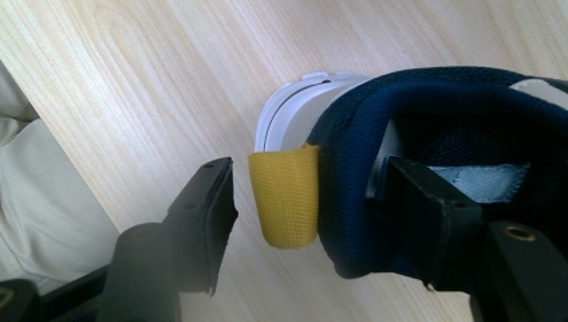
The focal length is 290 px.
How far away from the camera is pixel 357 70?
6.40 inches

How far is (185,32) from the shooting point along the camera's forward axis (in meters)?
0.168

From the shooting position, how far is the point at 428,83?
77 millimetres

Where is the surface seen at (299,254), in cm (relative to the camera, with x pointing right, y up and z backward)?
(1.0, -5.8, -18.0)

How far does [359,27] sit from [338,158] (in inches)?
4.60

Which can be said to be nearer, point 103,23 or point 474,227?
point 474,227

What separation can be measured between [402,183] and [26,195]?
0.315m

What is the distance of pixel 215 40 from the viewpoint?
0.167m

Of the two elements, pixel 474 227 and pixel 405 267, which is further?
pixel 405 267

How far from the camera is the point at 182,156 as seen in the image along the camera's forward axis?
17.7 centimetres

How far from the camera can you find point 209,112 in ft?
0.566

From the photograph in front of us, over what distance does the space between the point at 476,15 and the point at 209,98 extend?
6.01 inches

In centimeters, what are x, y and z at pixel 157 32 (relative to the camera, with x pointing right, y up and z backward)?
(-7.4, 7.5, -16.9)

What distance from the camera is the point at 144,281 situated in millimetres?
55

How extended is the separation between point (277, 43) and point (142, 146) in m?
0.103

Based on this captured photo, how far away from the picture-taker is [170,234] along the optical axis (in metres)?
0.068

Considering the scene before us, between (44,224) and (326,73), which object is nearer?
(326,73)
